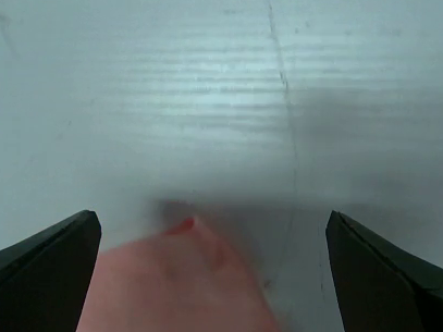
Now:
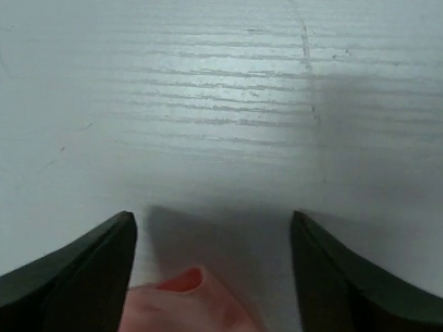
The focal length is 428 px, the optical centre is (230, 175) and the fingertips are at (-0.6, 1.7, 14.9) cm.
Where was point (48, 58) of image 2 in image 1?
[53, 47]
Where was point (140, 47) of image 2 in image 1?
[133, 31]
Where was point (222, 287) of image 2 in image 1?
[212, 234]
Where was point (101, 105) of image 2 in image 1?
[100, 86]
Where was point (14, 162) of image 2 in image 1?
[24, 145]
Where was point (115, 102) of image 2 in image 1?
[113, 83]
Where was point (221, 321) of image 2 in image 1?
[212, 261]
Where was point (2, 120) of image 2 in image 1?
[13, 106]
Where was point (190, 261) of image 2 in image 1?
[185, 214]
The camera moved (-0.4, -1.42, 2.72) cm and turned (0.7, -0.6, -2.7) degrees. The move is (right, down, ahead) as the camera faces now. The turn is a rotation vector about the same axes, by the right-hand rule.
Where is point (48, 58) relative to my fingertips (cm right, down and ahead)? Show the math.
Match in image 1: (53, 47)
Lens distortion: small
Corrected for the turn = (53, 47) rotated by (-0.7, 0.6, 2.7) degrees = (65, 45)
Disparity in x = 65 - 48 = 17 px
Pixels from centre = 65 - 230 = -165 px
Depth = (focal length * move right - pixels from centre * move ahead) / disparity = (428 * (-0.4) - (-165) * 2.72) / 17 = (-171.2 - (-448.8)) / 17 = 277.6 / 17 = 16.3 cm
Right of the camera = (x - centre x) * depth / focal length = (48 - 230) * 16.3 / 428 = -6.9 cm
Down from the camera = (y - centre y) * depth / focal length = (58 - 175) * 16.3 / 428 = -4.5 cm
Offset = (right, down, depth) - fingertips = (-6.9, -4.5, 16.3) - (-0.6, 1.7, 14.9) = (-6.3, -6.2, 1.4) cm
Would the fingertips close on that exact spot? no
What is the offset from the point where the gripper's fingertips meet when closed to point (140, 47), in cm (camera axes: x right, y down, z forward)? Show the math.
Match in image 1: (133, 31)
Lens distortion: small
Corrected for the turn = (133, 31) rotated by (-0.7, 0.6, 2.7) degrees = (145, 33)
Disparity in y = 33 - 47 = -14 px
Pixels from centre = 33 - 175 = -142 px
Depth = (focal length * move down - pixels from centre * move ahead) / disparity = (428 * (-1.42) - (-142) * 2.72) / (-14) = (-607.76 - (-386.24)) / (-14) = -221.52 / (-14) = 15.8 cm
Right of the camera = (x - centre x) * depth / focal length = (140 - 230) * 15.8 / 428 = -3.3 cm
Down from the camera = (y - centre y) * depth / focal length = (47 - 175) * 15.8 / 428 = -4.7 cm
Offset = (right, down, depth) - fingertips = (-3.3, -4.7, 15.8) - (-0.6, 1.7, 14.9) = (-2.7, -6.4, 0.9) cm
Would the fingertips close on that exact spot? no
